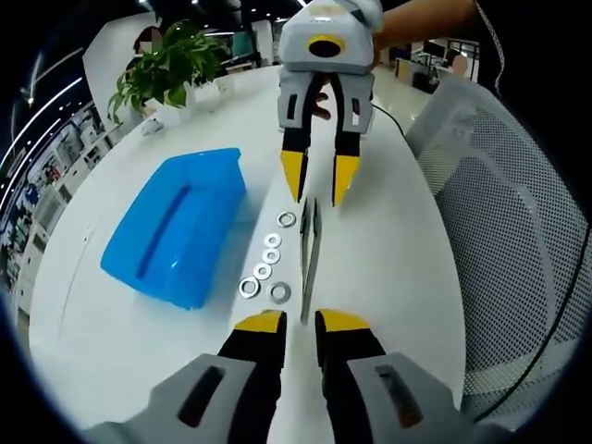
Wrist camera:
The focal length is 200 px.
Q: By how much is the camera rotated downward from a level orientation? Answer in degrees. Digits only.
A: 51
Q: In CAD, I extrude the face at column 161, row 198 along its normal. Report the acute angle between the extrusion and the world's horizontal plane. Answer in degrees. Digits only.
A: 7
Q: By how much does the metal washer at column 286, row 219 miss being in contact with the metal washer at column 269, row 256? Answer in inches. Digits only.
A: 1.0
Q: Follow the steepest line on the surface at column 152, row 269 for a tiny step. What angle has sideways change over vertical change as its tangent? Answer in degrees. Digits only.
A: 88
